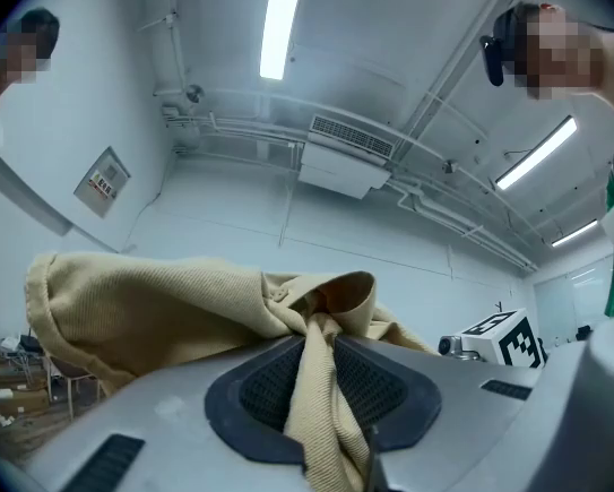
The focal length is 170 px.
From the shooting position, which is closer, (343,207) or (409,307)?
(409,307)

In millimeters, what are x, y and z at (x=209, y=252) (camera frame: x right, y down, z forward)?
(-1011, 65, 1662)

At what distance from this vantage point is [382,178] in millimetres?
1731

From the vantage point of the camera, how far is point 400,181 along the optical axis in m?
1.812

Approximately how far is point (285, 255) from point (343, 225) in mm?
822

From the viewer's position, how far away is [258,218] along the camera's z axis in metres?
1.923

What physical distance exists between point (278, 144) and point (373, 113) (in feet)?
3.811

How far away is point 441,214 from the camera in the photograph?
1927 millimetres

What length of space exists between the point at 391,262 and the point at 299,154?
180.5 centimetres

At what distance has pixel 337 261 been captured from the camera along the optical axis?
1891 millimetres

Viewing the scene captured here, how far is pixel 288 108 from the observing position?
66.54 inches

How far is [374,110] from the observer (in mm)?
1556

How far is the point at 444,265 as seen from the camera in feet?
7.163

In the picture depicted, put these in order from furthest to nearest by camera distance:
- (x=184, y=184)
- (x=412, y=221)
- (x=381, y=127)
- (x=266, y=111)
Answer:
(x=412, y=221) → (x=184, y=184) → (x=266, y=111) → (x=381, y=127)

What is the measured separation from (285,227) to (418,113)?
194.2cm

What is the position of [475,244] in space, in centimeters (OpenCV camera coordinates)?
(341.2, -5.6, 256.7)

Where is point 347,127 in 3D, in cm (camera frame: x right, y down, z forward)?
(37.5, -115.0, 143.7)

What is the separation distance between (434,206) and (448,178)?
0.969m

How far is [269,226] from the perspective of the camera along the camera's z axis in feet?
6.263

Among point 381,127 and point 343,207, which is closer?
point 381,127

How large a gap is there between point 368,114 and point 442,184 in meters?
1.388

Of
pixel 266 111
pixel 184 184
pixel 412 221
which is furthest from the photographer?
pixel 412 221

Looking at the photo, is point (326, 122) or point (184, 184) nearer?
point (326, 122)
